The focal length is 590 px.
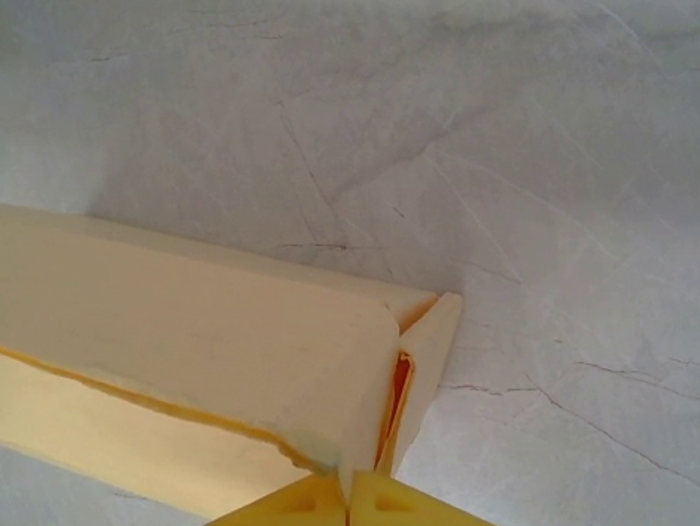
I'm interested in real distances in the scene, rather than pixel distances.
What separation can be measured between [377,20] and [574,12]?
0.064 meters

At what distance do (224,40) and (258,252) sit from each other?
0.265 feet

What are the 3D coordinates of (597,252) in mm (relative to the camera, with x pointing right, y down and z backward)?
(80, -3, -191)

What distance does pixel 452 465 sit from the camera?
204mm

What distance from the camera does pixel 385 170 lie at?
0.682 feet

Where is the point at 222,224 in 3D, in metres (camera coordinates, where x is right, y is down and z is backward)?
(-0.049, -0.015, -0.224)

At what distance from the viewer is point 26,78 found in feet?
0.805

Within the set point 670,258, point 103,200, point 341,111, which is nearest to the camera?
point 670,258

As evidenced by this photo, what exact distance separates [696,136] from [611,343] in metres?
0.069

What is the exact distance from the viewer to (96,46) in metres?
0.236

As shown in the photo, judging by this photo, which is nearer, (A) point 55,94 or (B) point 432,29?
(B) point 432,29

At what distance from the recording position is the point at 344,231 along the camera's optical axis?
8.35 inches

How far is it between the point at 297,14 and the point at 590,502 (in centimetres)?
19.8

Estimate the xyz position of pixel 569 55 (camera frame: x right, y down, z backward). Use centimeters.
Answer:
(7.1, -6.7, -19.2)

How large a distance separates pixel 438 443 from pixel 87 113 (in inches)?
7.46

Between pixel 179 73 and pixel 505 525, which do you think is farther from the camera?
pixel 179 73

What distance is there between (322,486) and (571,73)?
0.530 feet

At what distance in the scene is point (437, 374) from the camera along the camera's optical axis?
0.633ft

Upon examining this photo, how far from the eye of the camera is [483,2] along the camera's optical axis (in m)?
0.198

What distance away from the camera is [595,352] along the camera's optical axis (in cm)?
19.2

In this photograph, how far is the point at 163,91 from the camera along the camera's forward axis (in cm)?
22.9

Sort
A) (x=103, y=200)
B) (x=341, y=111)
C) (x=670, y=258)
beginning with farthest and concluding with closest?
(x=103, y=200) → (x=341, y=111) → (x=670, y=258)

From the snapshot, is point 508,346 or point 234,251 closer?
point 508,346
